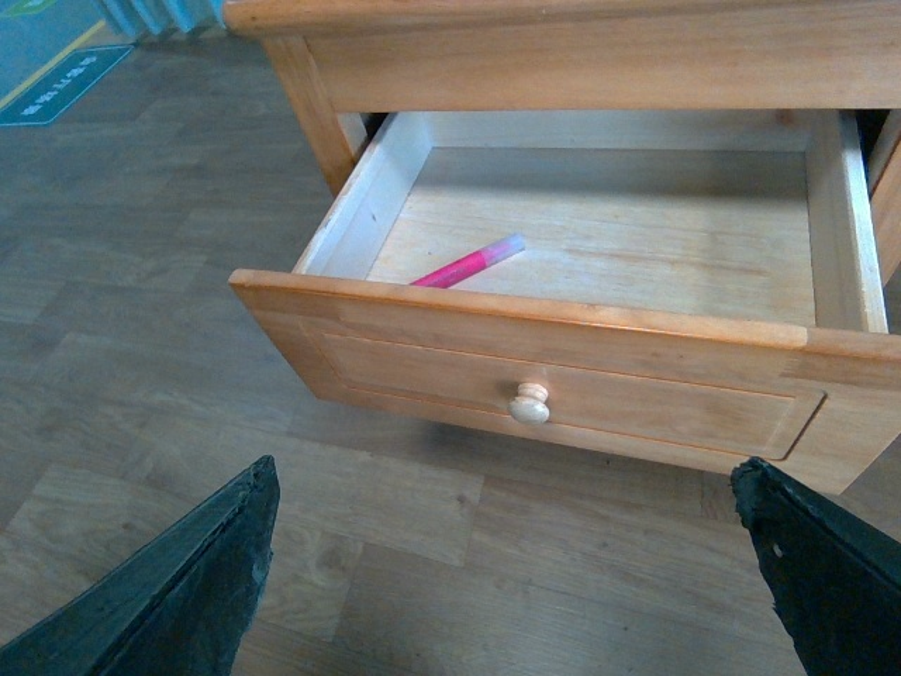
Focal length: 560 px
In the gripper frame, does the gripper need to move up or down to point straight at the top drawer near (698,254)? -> To aim directly at the top drawer near (698,254), the end effector must shift, in its own frame, down.
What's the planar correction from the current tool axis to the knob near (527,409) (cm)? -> To line the gripper up with the knob near (527,409) in its own frame, it should move 3.5 centimeters to the right and 12.6 centimeters down.
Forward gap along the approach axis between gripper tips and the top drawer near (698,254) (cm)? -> Estimated 32.3 centimeters.
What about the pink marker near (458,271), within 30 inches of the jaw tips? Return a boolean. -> True
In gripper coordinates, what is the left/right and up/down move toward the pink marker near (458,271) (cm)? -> It's 0.4 centimeters to the left and 10.3 centimeters down in the gripper's frame.
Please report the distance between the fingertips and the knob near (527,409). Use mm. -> Roughly 229 millimeters.
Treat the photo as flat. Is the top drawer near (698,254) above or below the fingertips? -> The top drawer near (698,254) appears above the fingertips in the photo.
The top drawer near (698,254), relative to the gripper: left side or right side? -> Right!
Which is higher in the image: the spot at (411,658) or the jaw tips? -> The jaw tips are higher in the image.
